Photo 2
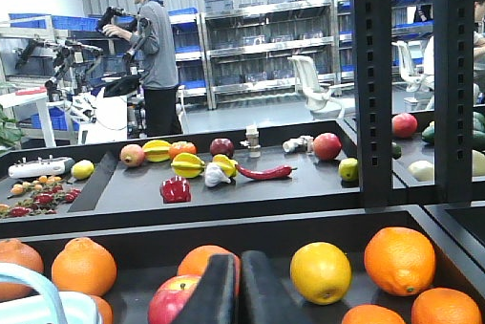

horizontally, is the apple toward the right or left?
right
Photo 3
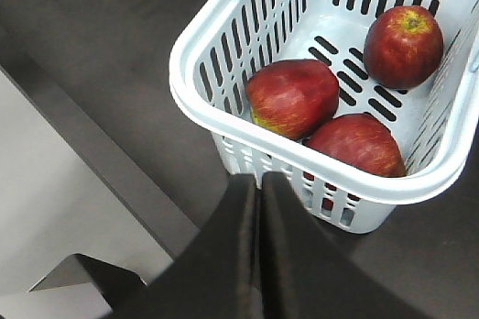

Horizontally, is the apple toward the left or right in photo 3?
right
